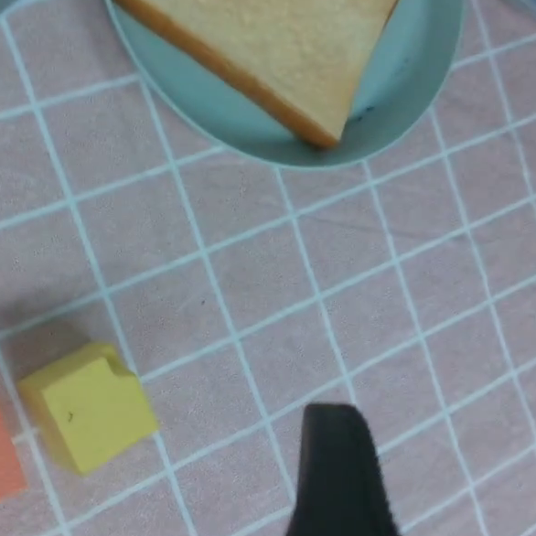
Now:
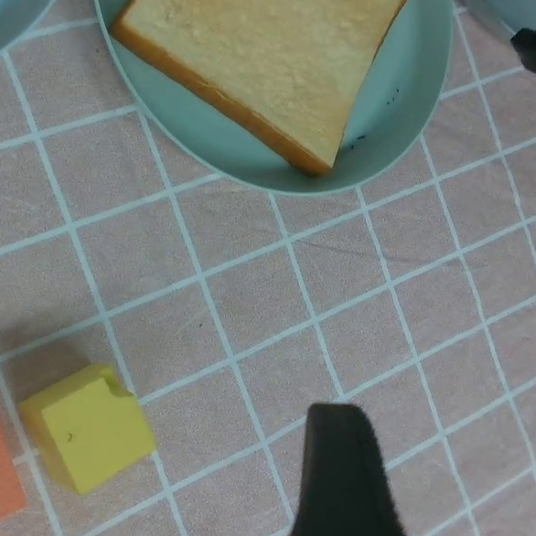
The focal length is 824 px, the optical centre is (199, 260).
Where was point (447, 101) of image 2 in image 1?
[458, 72]
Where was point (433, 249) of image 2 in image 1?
[440, 224]
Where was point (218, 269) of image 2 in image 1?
[221, 244]
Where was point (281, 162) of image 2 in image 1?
[287, 134]
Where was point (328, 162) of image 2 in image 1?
[335, 135]
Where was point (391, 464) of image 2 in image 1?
[393, 443]
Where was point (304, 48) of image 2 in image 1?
[312, 15]
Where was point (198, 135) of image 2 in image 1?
[202, 106]
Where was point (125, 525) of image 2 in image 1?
[126, 504]
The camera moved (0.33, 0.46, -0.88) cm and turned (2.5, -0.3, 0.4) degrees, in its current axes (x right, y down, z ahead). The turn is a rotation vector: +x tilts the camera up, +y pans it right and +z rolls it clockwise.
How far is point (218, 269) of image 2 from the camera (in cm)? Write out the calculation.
Same point in image 1: (221, 244)
Lens distortion: small
Corrected for the turn = (221, 244) rotated by (-2.5, 0.3, -0.4) degrees = (225, 280)
Parallax in y = 280 - 269 = 11 px
Pixels from centre = 280 - 260 = 20 px
Depth = (focal length × move down - pixels from centre × move ahead) / parallax = (824 × 0.46 - 20 × (-0.88)) / 11 = (379.04 - (-17.6)) / 11 = 396.64 / 11 = 36.1 cm
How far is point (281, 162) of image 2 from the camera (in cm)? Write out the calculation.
Same point in image 1: (287, 134)
Lens distortion: small
Corrected for the turn = (287, 134) rotated by (-2.5, 0.3, -0.4) degrees = (290, 170)
Parallax in x = 290 - 281 = 9 px, too small to triangulate
Depth ≈ 38.5 cm
